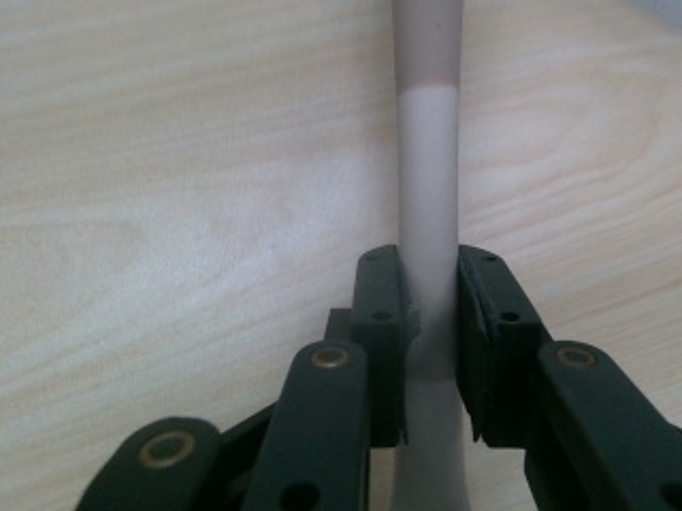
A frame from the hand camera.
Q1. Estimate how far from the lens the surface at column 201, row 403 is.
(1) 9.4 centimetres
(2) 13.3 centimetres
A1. (2) 13.3 centimetres

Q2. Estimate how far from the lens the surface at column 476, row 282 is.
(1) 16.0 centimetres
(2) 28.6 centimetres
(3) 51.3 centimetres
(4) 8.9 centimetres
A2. (4) 8.9 centimetres

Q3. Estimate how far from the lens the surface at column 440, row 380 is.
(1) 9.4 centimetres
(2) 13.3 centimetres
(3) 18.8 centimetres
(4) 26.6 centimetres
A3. (1) 9.4 centimetres

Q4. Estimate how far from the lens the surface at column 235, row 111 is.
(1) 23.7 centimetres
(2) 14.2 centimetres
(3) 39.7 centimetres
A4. (2) 14.2 centimetres

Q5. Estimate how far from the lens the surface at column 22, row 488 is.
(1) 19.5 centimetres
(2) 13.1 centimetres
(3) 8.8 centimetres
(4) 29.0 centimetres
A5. (2) 13.1 centimetres

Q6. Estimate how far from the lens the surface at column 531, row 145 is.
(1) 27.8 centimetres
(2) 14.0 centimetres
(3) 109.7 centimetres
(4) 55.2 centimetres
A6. (2) 14.0 centimetres

